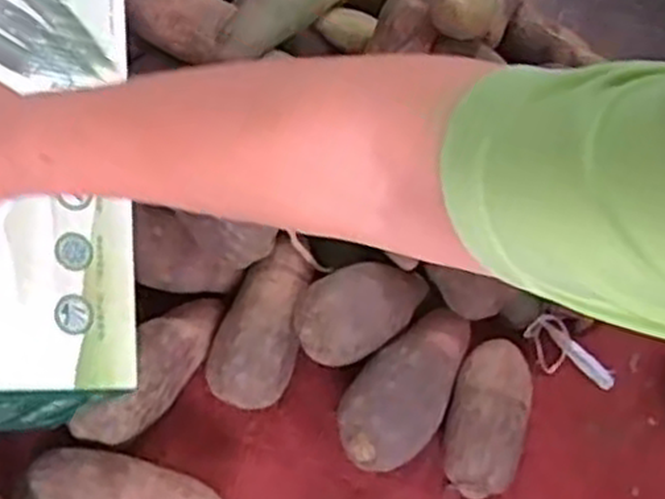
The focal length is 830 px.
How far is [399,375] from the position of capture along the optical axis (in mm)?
711

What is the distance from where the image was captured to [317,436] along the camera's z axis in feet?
2.49

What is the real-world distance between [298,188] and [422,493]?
1.548 ft

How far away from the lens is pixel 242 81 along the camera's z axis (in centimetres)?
34.7

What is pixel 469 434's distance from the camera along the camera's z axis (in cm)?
71.7

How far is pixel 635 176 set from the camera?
0.23 meters

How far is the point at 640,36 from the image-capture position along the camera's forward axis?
43.48 inches

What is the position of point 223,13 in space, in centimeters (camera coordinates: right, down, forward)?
(-11.0, -23.8, 80.6)

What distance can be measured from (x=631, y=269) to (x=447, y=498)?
0.53m

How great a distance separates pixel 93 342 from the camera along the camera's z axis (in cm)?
58.6

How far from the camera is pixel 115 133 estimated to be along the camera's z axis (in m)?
0.36

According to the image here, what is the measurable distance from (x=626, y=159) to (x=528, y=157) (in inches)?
1.43

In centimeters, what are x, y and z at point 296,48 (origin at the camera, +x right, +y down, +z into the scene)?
(-3.9, -21.6, 85.9)

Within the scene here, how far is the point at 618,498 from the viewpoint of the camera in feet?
2.50

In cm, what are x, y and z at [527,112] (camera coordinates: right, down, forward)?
(6.4, -4.5, 26.8)
